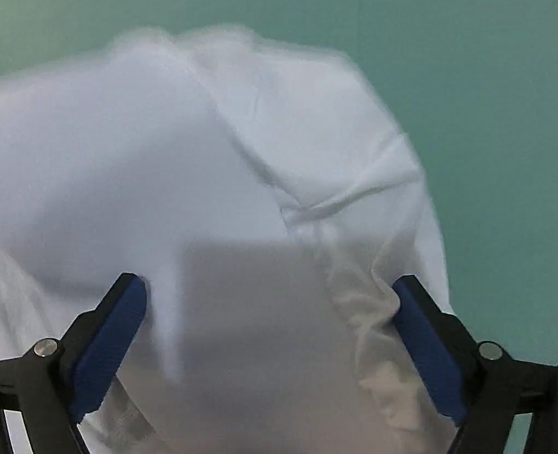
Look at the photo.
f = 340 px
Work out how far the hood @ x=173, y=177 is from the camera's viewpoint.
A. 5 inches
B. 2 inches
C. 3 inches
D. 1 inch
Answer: A.
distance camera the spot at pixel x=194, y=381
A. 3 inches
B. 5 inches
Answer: B.
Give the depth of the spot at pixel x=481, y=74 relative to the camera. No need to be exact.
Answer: 6 inches
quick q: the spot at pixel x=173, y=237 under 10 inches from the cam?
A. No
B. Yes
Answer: B.
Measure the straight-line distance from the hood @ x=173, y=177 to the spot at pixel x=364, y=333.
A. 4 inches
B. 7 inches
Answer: A.
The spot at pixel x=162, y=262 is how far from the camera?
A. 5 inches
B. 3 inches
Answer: A.
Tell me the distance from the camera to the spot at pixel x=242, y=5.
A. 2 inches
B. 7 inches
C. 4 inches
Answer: B.
